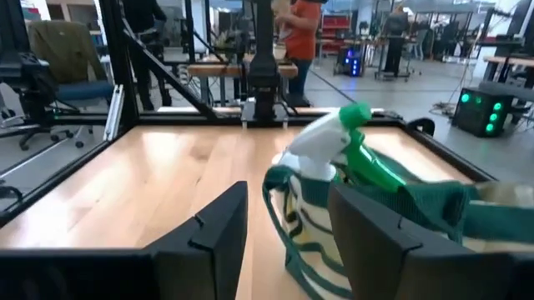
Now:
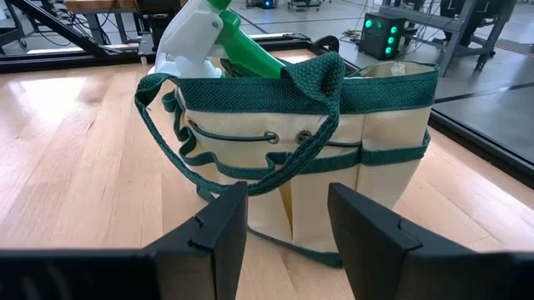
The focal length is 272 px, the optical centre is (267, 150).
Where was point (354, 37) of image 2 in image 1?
[447, 111]
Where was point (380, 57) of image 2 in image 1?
[479, 134]
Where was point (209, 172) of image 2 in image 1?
[311, 258]
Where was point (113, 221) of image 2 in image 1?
hidden
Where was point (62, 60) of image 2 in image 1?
[183, 119]
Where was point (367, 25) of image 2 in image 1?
[463, 99]
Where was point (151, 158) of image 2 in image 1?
hidden
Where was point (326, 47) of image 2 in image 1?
[420, 128]
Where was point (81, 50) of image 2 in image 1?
[196, 111]
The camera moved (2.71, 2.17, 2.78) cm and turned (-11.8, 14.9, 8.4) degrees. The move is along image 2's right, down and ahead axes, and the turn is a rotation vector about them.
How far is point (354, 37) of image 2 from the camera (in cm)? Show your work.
In image 1: (447, 111)
Lens distortion: small
Without the rotation = (447, 111) rotated by (11.8, -14.9, -8.4) degrees = (355, 40)
Parallax in y = 40 - 37 = 3 px, too small to triangulate
Depth by eye ~ 362.7 cm
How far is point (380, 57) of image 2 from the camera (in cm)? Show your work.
In image 1: (479, 134)
Lens distortion: small
Without the rotation = (479, 134) rotated by (11.8, -14.9, -8.4) degrees = (381, 60)
Parallax in y = 60 - 57 = 3 px, too small to triangulate
Depth by eye ~ 324.7 cm
